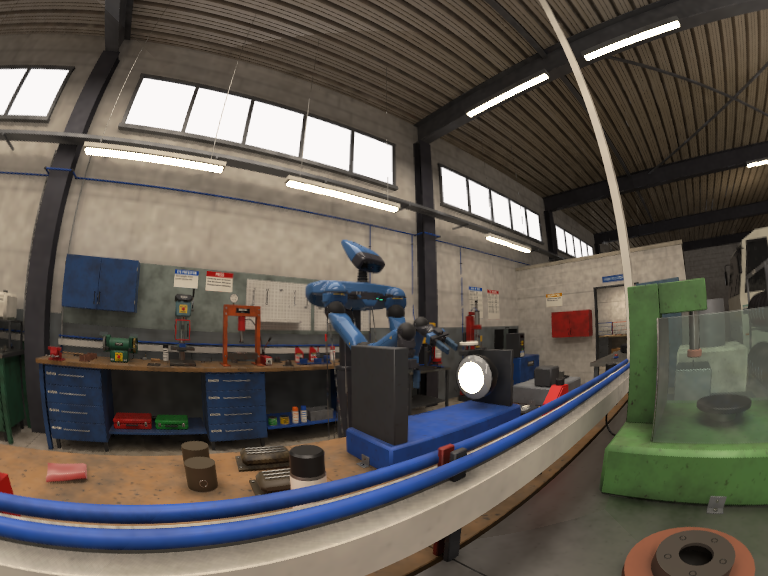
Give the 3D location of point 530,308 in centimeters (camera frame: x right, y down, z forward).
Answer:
(350.4, 49.0, 728.6)

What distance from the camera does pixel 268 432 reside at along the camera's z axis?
11.909 ft

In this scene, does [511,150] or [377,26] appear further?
[511,150]

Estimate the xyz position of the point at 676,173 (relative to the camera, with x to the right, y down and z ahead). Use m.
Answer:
(7.772, -3.042, 5.844)

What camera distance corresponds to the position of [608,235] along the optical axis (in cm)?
1212.2

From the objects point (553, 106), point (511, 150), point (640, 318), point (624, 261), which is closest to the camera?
point (640, 318)

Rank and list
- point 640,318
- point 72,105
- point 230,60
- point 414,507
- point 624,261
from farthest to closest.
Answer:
point 230,60 > point 72,105 > point 624,261 > point 640,318 > point 414,507

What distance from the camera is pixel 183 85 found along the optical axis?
3.380 m

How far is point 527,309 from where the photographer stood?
7351 mm

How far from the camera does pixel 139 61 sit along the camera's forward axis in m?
2.936

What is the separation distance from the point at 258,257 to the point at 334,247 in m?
1.154

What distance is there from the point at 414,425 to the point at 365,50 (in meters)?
5.012

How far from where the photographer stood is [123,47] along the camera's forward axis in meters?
2.741

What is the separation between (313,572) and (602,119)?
7.568m

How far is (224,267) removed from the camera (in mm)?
3697

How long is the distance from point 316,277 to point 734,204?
49.612ft

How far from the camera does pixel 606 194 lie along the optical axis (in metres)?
7.642

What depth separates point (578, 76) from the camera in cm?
156.4

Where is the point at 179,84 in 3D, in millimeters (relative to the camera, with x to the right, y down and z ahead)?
(-2875, -2861, 3342)

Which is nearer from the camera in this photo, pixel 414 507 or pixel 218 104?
pixel 414 507

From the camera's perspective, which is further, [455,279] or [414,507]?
[455,279]

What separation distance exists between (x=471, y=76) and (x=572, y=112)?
230.5 cm

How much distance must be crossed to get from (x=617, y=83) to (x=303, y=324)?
6589 mm
